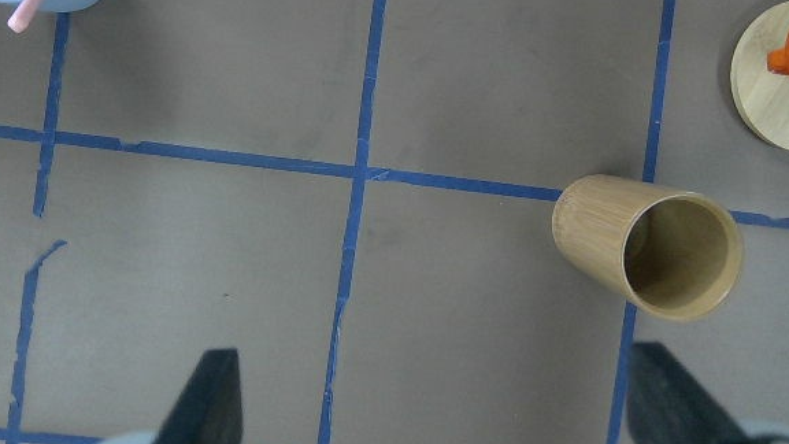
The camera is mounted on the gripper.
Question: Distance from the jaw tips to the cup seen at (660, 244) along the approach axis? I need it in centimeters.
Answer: 32.6 cm

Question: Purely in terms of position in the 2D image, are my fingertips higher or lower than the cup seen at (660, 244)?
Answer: lower

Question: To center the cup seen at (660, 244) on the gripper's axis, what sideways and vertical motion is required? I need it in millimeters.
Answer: 202 mm right, 68 mm down

